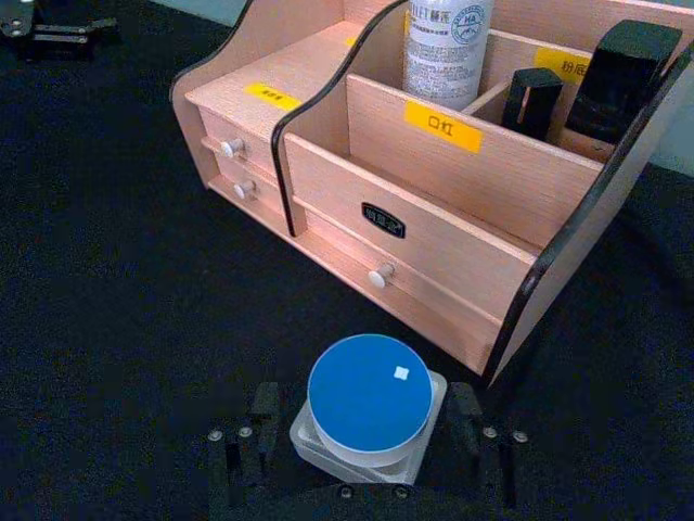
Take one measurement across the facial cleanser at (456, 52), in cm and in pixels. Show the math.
Physical size ≈ 4.4 cm
Opposite edges: (406, 47), (484, 55)
Size in pixels = √((484 − 406)² + (55 − 47)²) = 78 px
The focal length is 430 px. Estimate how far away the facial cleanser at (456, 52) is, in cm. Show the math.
Depth = focal length × physical size ÷ size in pixels = 430 × 4.4 ÷ 78 = 24.3 cm
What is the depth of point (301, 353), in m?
0.261
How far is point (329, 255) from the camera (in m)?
0.300
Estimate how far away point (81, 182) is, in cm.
38.6
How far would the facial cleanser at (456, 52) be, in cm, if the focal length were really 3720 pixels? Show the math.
Depth = focal length × physical size ÷ size in pixels = 3720 × 4.4 ÷ 78 = 209.8 cm
